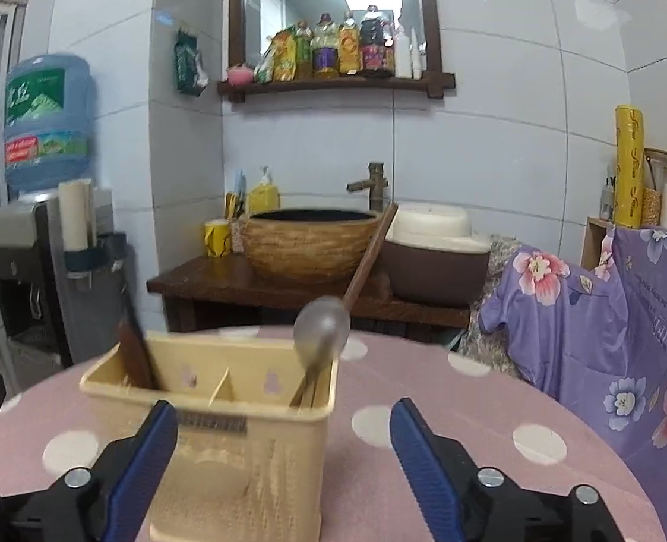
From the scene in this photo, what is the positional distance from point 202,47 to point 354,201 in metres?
0.74

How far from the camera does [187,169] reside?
40.39 inches

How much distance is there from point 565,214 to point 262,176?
41.15 inches

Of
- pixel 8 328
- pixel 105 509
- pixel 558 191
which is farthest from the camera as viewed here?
pixel 558 191

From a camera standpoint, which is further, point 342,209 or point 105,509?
point 342,209

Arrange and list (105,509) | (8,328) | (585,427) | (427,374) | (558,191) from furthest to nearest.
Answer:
(558,191) > (8,328) > (427,374) > (585,427) > (105,509)

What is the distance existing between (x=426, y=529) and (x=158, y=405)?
0.828 ft

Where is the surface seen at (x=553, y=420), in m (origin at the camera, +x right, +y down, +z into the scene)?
(0.280, 0.172, 0.366)

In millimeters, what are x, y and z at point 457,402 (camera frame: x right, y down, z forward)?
(157, 157, 415)

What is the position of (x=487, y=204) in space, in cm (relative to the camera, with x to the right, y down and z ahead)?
(50.3, -22.2, 109.9)

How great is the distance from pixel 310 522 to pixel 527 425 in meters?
0.30

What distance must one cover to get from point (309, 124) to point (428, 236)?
2.205 ft

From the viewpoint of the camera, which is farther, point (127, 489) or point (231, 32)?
point (231, 32)

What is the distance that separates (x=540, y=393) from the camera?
425 mm

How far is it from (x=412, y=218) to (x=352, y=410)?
1.370 feet

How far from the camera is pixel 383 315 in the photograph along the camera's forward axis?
75.7 centimetres

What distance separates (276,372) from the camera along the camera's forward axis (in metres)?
0.23

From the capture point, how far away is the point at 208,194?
1155 mm

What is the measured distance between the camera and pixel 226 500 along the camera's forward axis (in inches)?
7.04

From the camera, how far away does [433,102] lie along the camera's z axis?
1.05 m

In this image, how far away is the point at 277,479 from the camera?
0.559 ft

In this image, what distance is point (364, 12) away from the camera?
3.258ft
